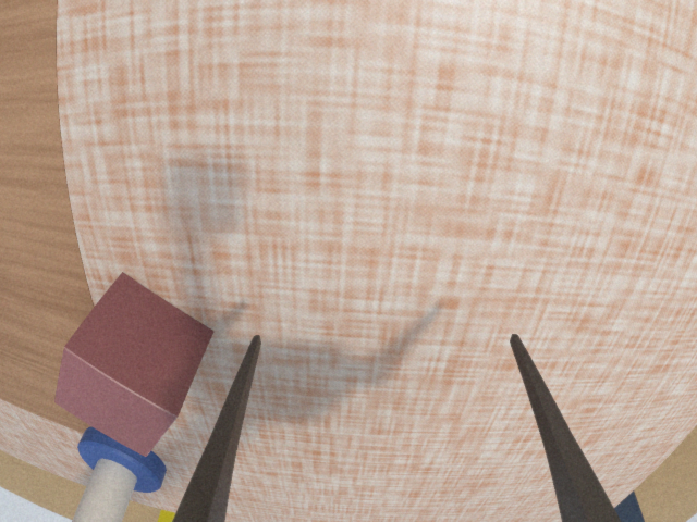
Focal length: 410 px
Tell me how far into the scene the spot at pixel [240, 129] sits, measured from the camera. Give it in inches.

Maybe 6.3 in.

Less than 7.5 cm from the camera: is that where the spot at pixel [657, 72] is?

no

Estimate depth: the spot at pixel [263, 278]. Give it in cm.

About 20.0 cm.

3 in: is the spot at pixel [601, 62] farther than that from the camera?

yes

